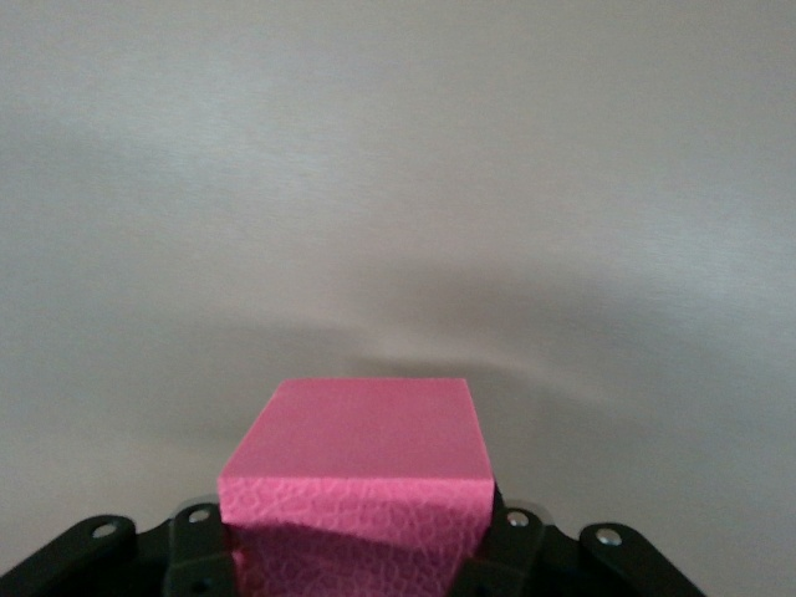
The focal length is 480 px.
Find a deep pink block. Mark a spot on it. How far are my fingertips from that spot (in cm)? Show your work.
Where the fingertips would meet: pixel (371, 486), depth ≈ 16.4 cm
Deep pink block: pixel (357, 485), depth ≈ 10.6 cm
Forward = object depth - fingertip depth = 10.6 - 16.4 = -5.8 cm
Right of the fingertips ≈ 0.1 cm
Down from the fingertips ≈ -2.2 cm
Distance = √(forward² + right² + down²) = √((-5.8)² + 0.1² + (-2.2)²) = 6.2 cm
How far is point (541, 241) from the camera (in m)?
0.217
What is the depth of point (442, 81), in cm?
20.7
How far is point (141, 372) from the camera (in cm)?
23.1
